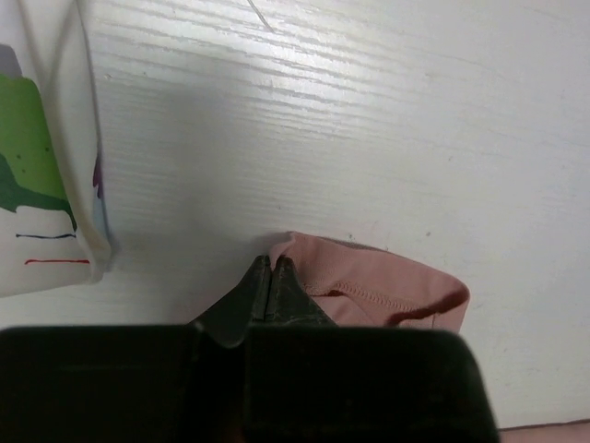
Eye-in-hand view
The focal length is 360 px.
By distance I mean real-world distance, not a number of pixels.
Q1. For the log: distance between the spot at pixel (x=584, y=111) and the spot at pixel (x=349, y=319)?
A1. Estimated: 137 millimeters.

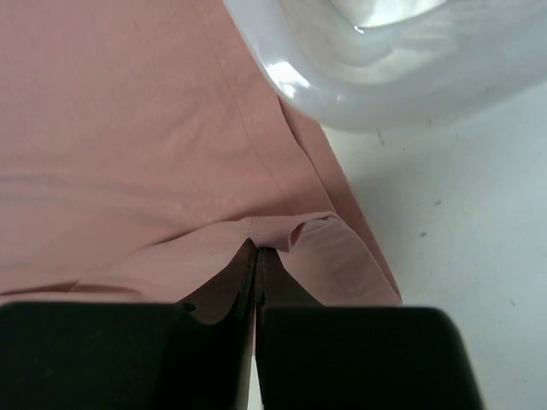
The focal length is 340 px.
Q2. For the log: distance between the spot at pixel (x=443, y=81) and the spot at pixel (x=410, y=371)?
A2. Estimated: 92 millimeters.

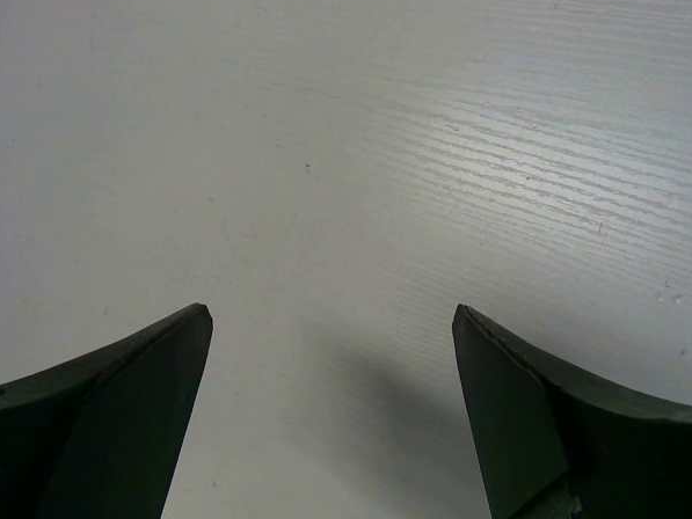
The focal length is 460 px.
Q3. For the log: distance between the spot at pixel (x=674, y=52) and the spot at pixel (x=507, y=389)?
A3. Estimated: 172 millimeters.

